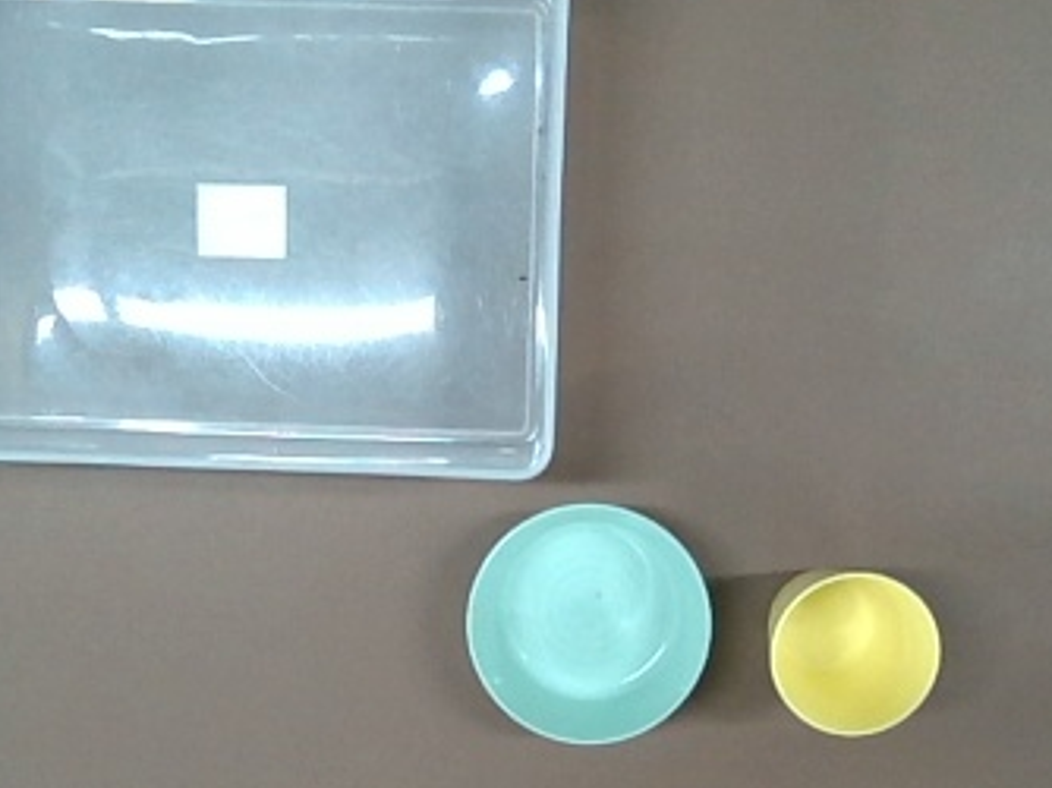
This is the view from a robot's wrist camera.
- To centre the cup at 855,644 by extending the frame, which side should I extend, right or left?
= right
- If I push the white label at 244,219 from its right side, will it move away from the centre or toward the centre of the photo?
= away from the centre
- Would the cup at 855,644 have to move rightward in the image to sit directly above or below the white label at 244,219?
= no
